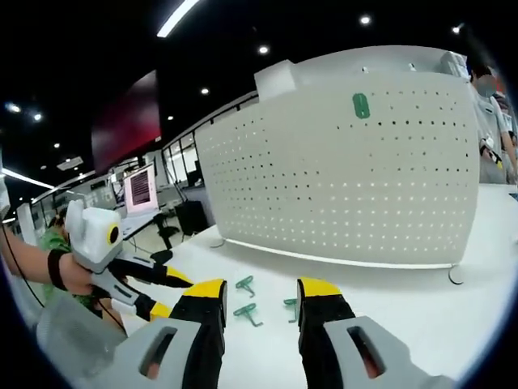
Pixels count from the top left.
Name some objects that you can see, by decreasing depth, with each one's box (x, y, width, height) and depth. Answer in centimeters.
1. black office chair: [150, 213, 30, 51], 85.3 cm
2. laptop: [124, 163, 35, 54], 73.3 cm
3. green plastic clip: [236, 276, 19, 22], 33.5 cm
4. green plastic clip: [234, 303, 29, 24], 25.5 cm
5. white pegboard: [197, 72, 282, 195], 24.9 cm
6. green plastic clip: [352, 93, 18, 26], 21.6 cm

